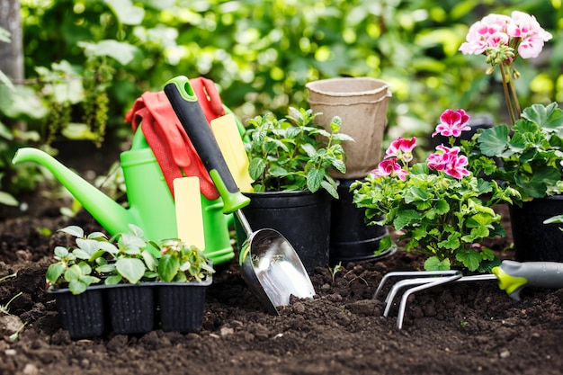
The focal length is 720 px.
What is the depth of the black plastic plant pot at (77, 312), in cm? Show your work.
Opposite edges: (49, 292), (102, 292)
True size ≈ 14.0 cm
Size in pixels = 102 − 49 = 53 px
Depth = focal length × true size / size in pixels = 720 × 14.0 / 53 = 190.2 cm
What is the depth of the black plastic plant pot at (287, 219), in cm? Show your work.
Opposite edges: (235, 231), (330, 231)
True size ≈ 31.0 cm
Size in pixels = 330 − 235 = 95 px
Depth = focal length × true size / size in pixels = 720 × 31.0 / 95 = 234.9 cm
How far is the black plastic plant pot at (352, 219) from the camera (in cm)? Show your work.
Opposite edges: (355, 180), (355, 261)
True size ≈ 29.0 cm
Size in pixels = 261 − 180 = 81 px
Depth = focal length × true size / size in pixels = 720 × 29.0 / 81 = 257.8 cm
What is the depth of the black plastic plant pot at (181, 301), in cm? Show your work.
Opposite edges: (185, 283), (185, 333)
True size ≈ 13.4 cm
Size in pixels = 333 − 283 = 50 px
Depth = focal length × true size / size in pixels = 720 × 13.4 / 50 = 193.0 cm
